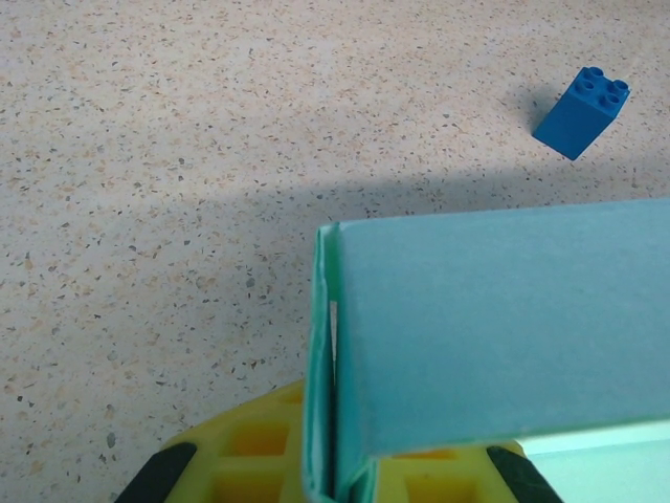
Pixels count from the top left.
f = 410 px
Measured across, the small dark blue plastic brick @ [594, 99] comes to 3.2 cm.
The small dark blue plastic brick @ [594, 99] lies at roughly 23.7 cm from the camera.
